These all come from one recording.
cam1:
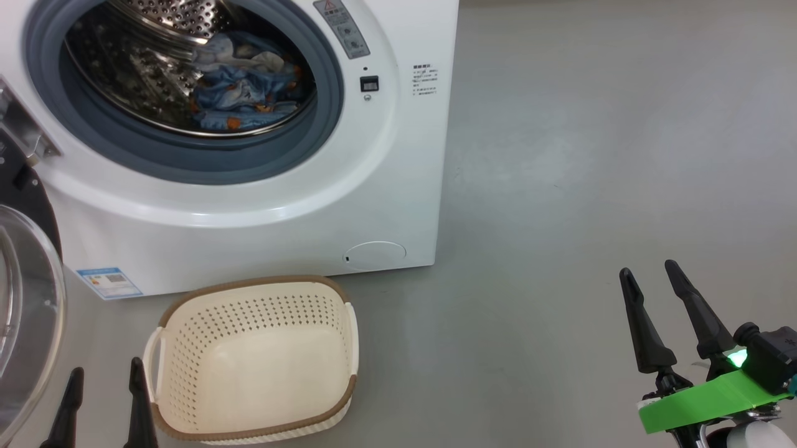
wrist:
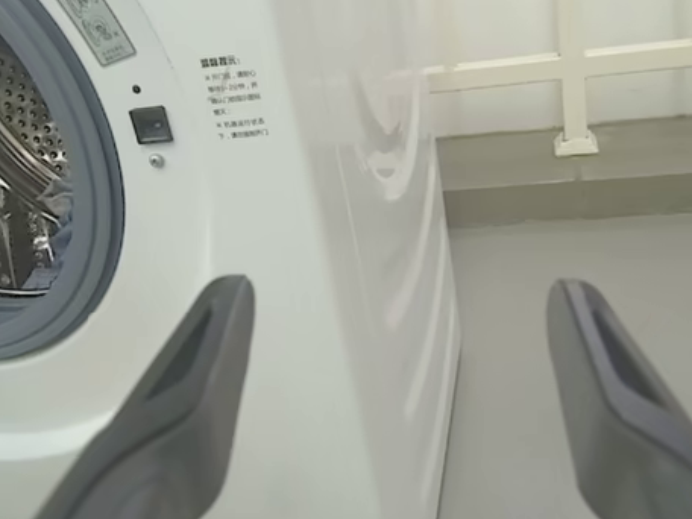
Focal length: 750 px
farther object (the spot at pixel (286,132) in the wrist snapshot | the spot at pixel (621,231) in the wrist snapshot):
the spot at pixel (621,231) in the wrist snapshot
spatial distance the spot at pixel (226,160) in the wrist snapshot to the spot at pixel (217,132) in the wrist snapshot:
1.6 centimeters
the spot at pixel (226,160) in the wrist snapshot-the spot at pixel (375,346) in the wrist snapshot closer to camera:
the spot at pixel (226,160) in the wrist snapshot
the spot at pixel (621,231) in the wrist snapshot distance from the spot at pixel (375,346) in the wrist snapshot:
76.0 centimeters
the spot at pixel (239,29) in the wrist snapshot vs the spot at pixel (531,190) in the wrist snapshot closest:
the spot at pixel (239,29) in the wrist snapshot
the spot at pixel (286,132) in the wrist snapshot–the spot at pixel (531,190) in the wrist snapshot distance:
89.2 centimeters
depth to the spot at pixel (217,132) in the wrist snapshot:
41.7 centimeters
